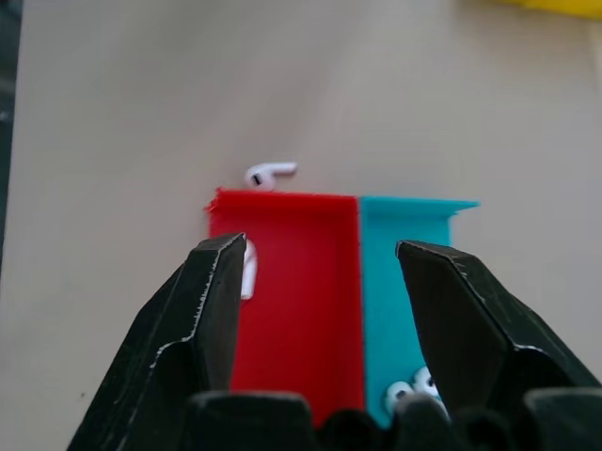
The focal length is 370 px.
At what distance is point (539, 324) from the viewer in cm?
6.4

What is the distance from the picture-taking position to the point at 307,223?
208 mm

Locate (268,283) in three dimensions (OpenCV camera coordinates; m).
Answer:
(-0.014, 0.031, 0.197)

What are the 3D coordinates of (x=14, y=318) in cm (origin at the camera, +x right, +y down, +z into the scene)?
(-13.3, 4.5, 17.3)

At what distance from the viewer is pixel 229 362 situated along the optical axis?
0.08 m

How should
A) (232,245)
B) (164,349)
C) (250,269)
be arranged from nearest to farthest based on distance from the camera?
(164,349) → (232,245) → (250,269)

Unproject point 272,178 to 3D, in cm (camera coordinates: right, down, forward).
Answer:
(-1.4, -2.6, 21.4)

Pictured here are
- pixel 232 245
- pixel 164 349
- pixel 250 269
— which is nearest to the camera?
pixel 164 349

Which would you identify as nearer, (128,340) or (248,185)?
(128,340)

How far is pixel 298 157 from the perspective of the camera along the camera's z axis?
0.736 ft

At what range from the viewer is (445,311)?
0.245 ft

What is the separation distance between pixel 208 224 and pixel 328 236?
6.6 centimetres

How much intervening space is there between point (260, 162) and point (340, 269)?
77 millimetres

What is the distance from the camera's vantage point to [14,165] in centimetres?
18.7

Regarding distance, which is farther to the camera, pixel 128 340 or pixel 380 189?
pixel 380 189

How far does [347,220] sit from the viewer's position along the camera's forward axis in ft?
0.67

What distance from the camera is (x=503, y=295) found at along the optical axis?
6.8 cm

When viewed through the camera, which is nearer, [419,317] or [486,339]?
[486,339]

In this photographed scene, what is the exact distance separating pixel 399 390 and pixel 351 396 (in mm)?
32

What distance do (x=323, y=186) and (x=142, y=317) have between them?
16.9cm

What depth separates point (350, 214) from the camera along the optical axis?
20.2 centimetres

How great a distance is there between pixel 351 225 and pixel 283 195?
0.132ft
